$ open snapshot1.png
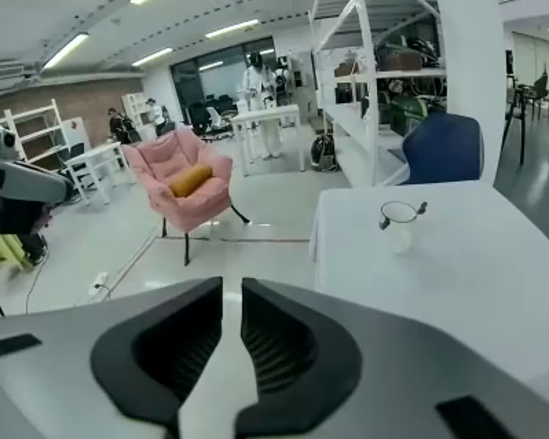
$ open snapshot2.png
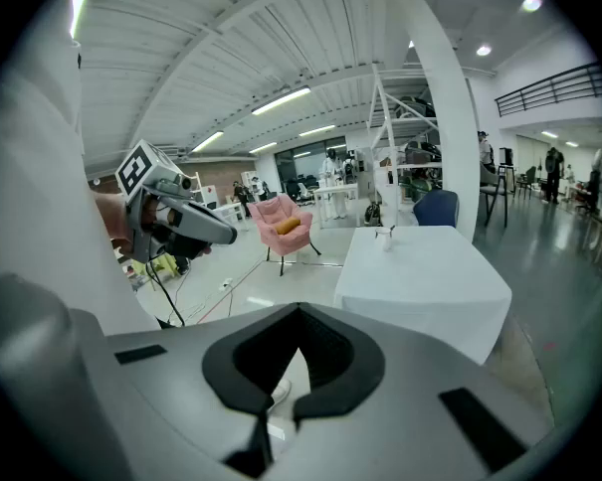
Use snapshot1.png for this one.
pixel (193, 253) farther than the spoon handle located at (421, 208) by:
1.2 m
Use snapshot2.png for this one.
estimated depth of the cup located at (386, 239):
0.6 m
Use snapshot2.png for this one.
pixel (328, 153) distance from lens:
2.9 m
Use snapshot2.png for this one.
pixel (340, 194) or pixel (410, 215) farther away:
pixel (340, 194)
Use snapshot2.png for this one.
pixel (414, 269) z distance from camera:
0.5 m
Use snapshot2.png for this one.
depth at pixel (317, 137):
4.9 m
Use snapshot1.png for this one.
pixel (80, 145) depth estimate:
2.8 m
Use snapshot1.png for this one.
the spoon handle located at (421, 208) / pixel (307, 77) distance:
5.6 m
